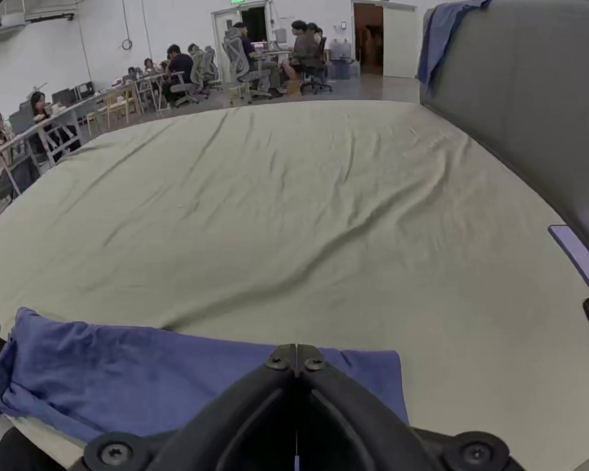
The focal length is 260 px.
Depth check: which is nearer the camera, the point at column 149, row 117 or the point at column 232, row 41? the point at column 232, row 41
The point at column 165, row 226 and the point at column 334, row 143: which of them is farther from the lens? the point at column 334, row 143
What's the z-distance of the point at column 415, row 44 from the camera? 5202 mm
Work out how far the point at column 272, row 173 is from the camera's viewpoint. 590 mm
